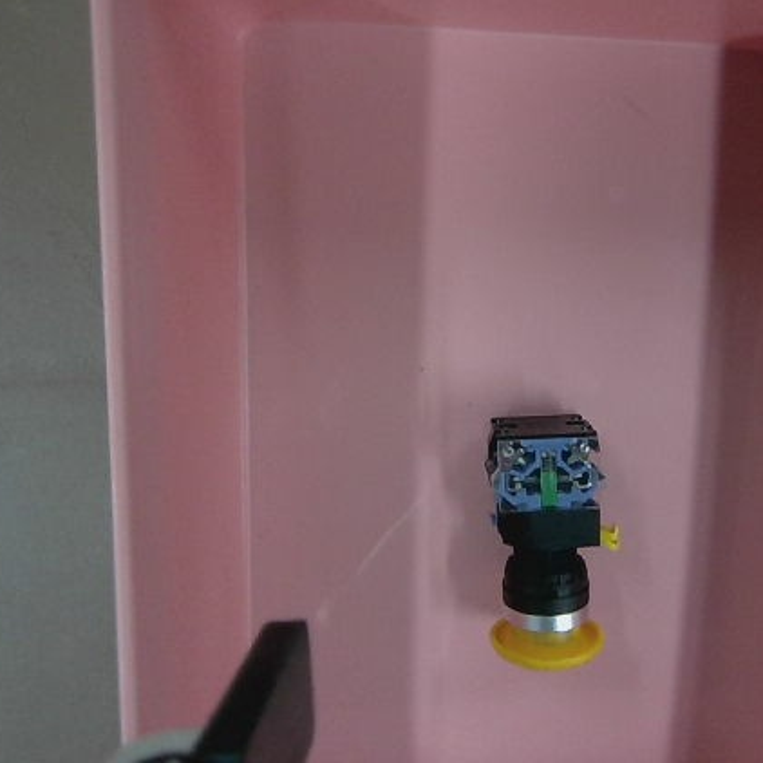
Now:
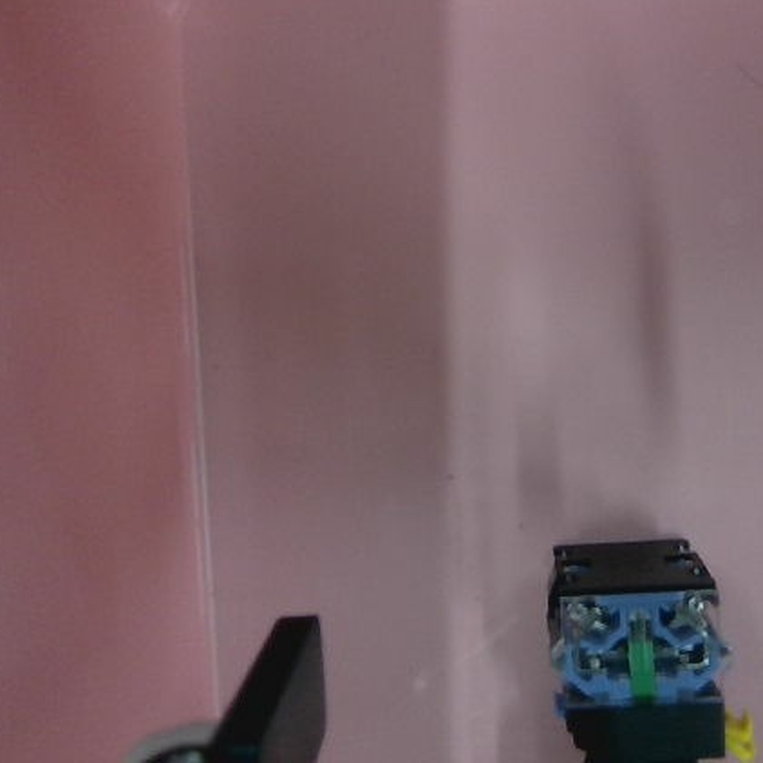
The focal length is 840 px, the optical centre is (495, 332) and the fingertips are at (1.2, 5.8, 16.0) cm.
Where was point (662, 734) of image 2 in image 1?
[560, 530]
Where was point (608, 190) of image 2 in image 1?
[535, 177]
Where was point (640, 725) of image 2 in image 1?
[546, 525]
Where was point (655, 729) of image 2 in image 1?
[555, 527]
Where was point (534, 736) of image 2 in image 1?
[473, 546]
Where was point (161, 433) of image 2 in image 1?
[224, 330]
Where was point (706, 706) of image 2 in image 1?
[588, 512]
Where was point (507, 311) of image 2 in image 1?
[465, 257]
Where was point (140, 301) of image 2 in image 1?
[216, 238]
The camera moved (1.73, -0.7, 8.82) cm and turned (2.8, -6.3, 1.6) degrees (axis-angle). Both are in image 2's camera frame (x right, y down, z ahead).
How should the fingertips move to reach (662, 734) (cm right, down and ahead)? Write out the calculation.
In image 1: (560, 530)
Lens distortion: small
Corrected for the turn = (560, 530) rotated by (-2.8, 6.3, -1.6) degrees = (662, 574)
Shift in y = 574 − 734 = -160 px
Pixels from centre = 574 − 332 = 242 px
Depth = (focal length × move down − pixels from centre × move ahead) / shift = (840 × (-0.7) − 242 × 8.82) / (-160) = (-588 − 2134.44) / (-160) = -2722.44 / (-160) = 17.0 cm
Right of the camera = (x − centre x) × depth / focal length = (662 − 495) × 17.0 / 840 = 3.4 cm
Down from the camera = (y − centre y) × depth / focal length = (734 − 332) × 17.0 / 840 = 8.1 cm
Offset = (right, down, depth) − fingertips = (3.4, 8.1, 17.0) − (1.2, 5.8, 16.0) = (2.2, 2.3, 1.0) cm
Between the fingers? no
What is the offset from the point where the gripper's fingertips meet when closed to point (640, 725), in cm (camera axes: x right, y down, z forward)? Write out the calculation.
In image 1: (546, 525)
Lens distortion: small
Corrected for the turn = (546, 525) rotated by (-2.8, 6.3, -1.6) degrees = (647, 569)
Shift in y = 569 − 725 = -156 px
Pixels from centre = 569 − 332 = 237 px
Depth = (focal length × move down − pixels from centre × move ahead) / shift = (840 × (-0.7) − 237 × 8.82) / (-156) = (-588 − 2090.34) / (-156) = -2678.34 / (-156) = 17.2 cm
Right of the camera = (x − centre x) × depth / focal length = (640 − 495) × 17.2 / 840 = 3.0 cm
Down from the camera = (y − centre y) × depth / focal length = (725 − 332) × 17.2 / 840 = 8.0 cm
Offset = (right, down, depth) − fingertips = (3.0, 8.0, 17.2) − (1.2, 5.8, 16.0) = (1.8, 2.2, 1.2) cm
Between the fingers? no
